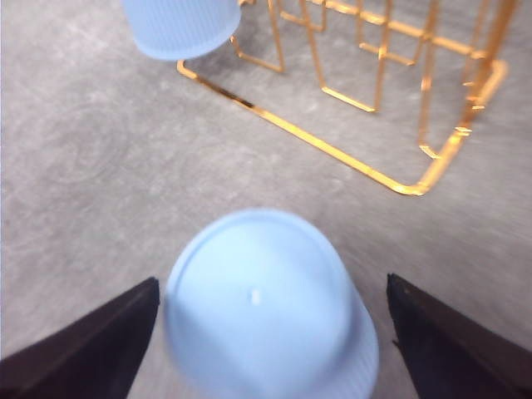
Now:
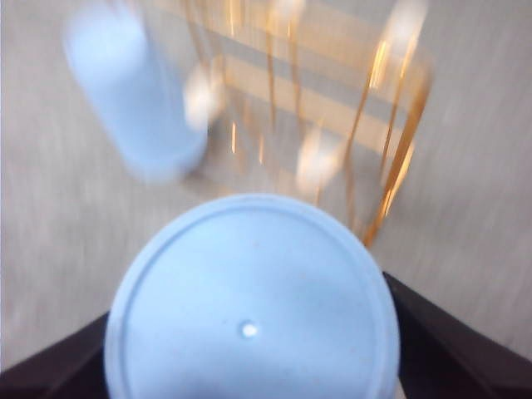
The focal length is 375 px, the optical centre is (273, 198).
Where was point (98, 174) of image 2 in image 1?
[110, 75]
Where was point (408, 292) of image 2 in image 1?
on the gripper
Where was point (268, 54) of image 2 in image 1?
out of view
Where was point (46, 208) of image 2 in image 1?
[46, 108]
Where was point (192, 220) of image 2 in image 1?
moved
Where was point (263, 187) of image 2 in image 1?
[306, 90]
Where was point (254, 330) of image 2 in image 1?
moved
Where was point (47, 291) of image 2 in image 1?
[28, 195]
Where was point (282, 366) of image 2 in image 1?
moved
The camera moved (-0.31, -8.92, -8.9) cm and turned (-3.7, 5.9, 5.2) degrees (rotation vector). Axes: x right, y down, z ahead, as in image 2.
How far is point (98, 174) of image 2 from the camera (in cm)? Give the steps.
Same point in image 1: (110, 75)
Lens distortion: small
With the camera's turn undone = (110, 75) rotated by (3.7, -5.9, -5.2) degrees = (45, 58)
Shift in y = 58 − 174 = -116 px
Pixels from centre = 58 − 198 = -140 px
Depth = (focal length × move down − pixels from centre × move ahead) / shift = (375 × (-8.92) − (-140) × (-8.9)) / (-116) = (-3345 − 1246) / (-116) = -4591 / (-116) = 39.6 cm
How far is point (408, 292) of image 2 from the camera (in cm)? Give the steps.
Same point in image 1: it moves with the camera, so can't triangulate
Depth ≈ 9.4 cm
